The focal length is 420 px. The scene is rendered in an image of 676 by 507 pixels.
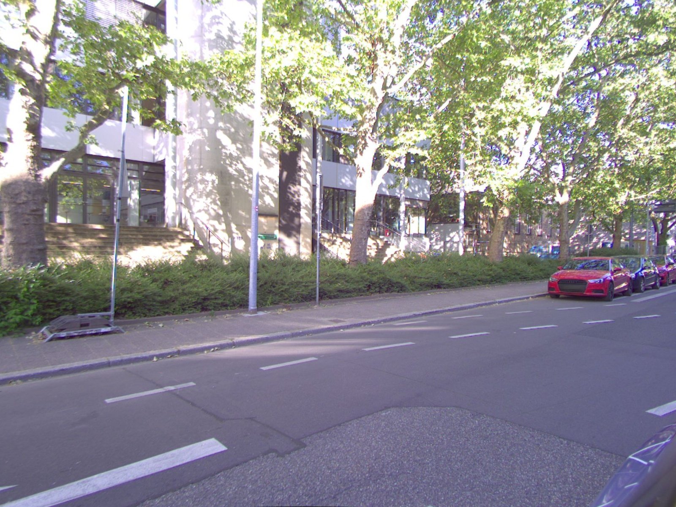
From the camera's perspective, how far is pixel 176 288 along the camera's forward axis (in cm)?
873

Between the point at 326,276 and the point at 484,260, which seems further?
the point at 484,260

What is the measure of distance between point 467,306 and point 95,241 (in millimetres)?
12110

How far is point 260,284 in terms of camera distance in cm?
1023

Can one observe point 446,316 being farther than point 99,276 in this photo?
Yes

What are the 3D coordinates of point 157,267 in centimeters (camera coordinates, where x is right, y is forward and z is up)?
(-405, 912, -30)

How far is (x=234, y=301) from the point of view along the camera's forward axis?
366 inches

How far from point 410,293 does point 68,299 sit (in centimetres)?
960

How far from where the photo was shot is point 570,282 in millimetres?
14356

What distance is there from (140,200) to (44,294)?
1471cm

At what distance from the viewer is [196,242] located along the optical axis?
16.3 meters

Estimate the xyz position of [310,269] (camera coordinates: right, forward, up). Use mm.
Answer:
(-787, 11903, -434)

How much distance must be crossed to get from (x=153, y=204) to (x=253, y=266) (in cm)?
1584

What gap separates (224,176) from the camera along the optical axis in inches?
697

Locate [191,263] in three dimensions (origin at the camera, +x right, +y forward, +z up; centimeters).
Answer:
(-361, 1004, -24)

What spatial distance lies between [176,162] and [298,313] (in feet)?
36.5

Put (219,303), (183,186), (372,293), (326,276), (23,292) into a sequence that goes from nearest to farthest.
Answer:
1. (23,292)
2. (219,303)
3. (326,276)
4. (372,293)
5. (183,186)

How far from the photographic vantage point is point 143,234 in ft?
50.6

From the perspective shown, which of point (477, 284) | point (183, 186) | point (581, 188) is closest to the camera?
point (477, 284)

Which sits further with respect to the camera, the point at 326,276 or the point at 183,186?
the point at 183,186

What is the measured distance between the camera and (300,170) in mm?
20576

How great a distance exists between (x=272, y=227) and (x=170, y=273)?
10690 millimetres

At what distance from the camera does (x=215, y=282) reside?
9328 mm
